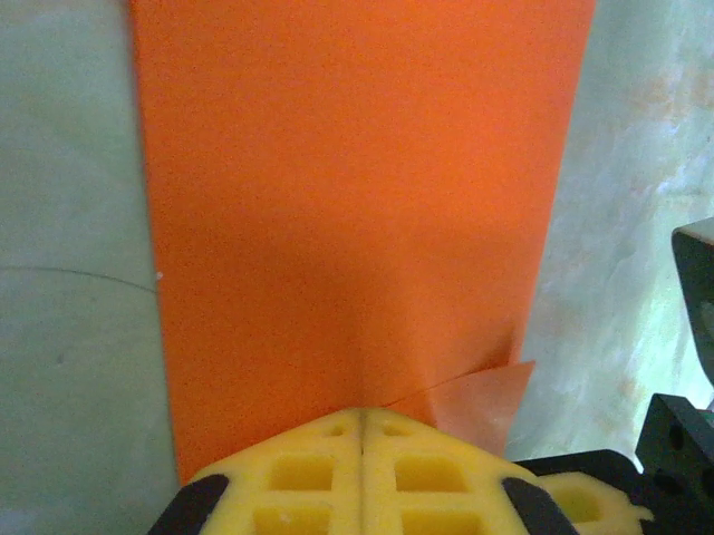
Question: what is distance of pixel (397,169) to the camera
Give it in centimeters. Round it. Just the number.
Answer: 8

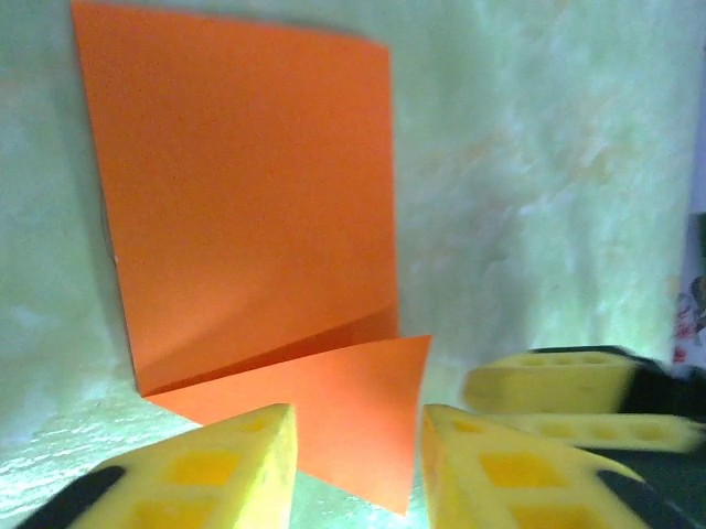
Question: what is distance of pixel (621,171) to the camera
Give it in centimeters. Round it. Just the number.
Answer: 35

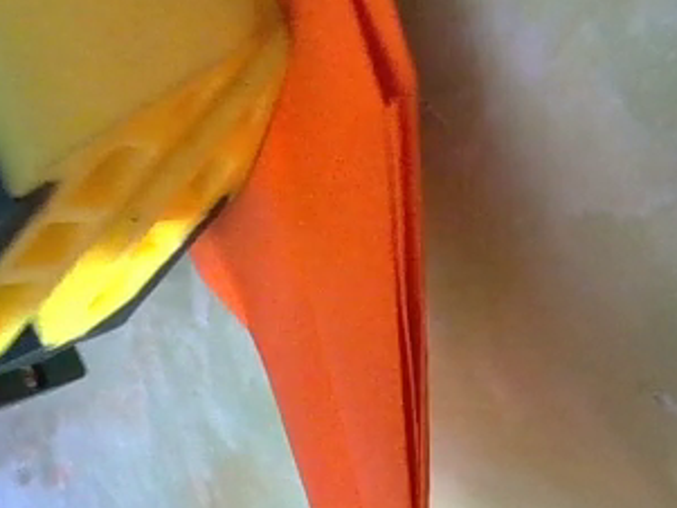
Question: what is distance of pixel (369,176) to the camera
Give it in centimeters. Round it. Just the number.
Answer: 11

